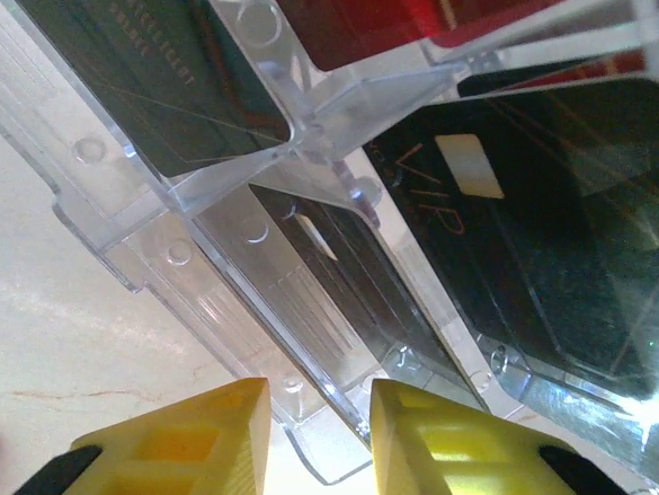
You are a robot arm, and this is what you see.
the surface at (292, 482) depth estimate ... 6.8 inches
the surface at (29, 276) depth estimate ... 4.8 inches
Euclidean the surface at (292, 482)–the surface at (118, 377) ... 3.2 inches
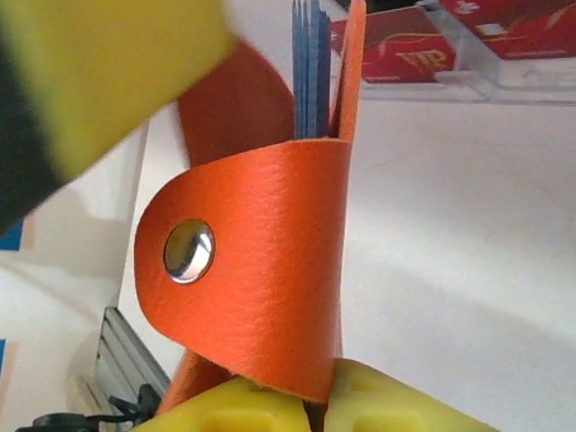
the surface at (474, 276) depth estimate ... 9.2 inches
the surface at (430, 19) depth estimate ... 8.4 inches
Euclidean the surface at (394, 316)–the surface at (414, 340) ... 0.7 inches
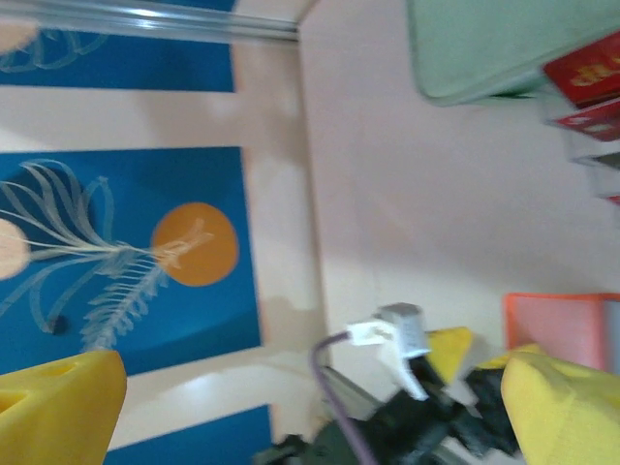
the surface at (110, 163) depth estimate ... 26.6 inches
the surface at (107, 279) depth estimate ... 26.4 inches
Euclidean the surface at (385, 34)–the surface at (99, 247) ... 22.8 inches
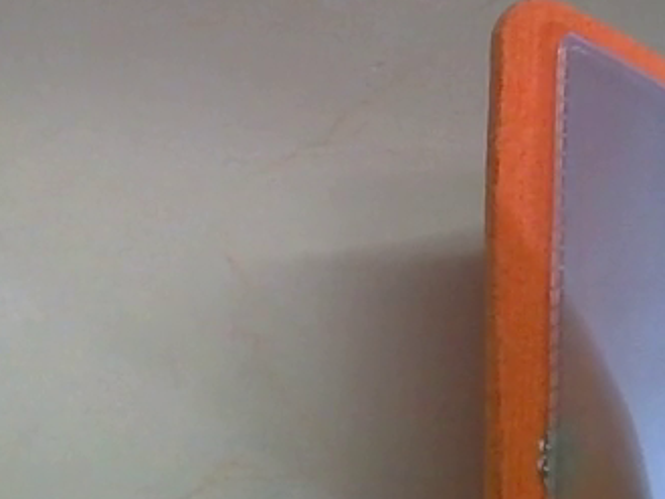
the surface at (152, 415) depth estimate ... 4.8 inches
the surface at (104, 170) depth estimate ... 5.0 inches
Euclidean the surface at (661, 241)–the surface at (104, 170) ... 3.2 inches
